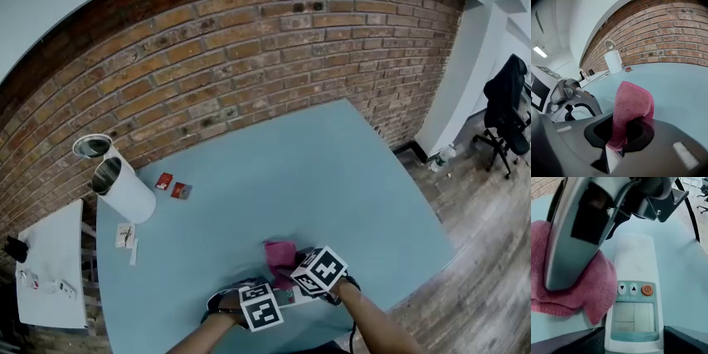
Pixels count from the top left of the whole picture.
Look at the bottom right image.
depth at the point at 619,200 = 8 centimetres
depth at the remote control at 633,304 = 9 centimetres
depth at the point at 683,255 = 16 centimetres
depth at the point at 569,311 = 11 centimetres
depth at the point at 695,344 = 3 centimetres
